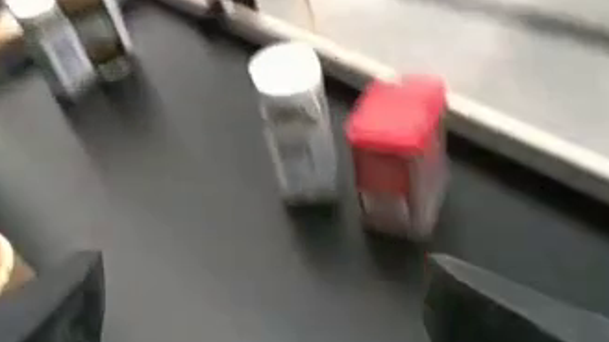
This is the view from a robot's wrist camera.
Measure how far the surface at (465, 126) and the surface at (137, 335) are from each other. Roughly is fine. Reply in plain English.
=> Straight-line distance, the surface at (465, 126) to the surface at (137, 335): 11 inches.
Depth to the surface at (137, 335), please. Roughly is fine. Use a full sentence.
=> The surface at (137, 335) lies at roughly 16 inches from the camera.
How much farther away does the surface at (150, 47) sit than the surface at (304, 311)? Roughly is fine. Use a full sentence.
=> The difference in camera distance, the surface at (150, 47) minus the surface at (304, 311), is 11 inches.
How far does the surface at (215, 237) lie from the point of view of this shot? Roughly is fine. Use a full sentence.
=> In this image, the depth of the surface at (215, 237) is roughly 18 inches.
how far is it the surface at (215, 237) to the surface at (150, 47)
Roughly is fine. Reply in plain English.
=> Straight-line distance, the surface at (215, 237) to the surface at (150, 47): 13 inches.
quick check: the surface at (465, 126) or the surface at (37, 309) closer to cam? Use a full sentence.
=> Out of the surface at (465, 126) and the surface at (37, 309), closest to the camera is the surface at (37, 309).
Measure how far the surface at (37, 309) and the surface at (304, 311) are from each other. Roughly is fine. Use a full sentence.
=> Going straight from the surface at (37, 309) to the surface at (304, 311) covers 13 inches.
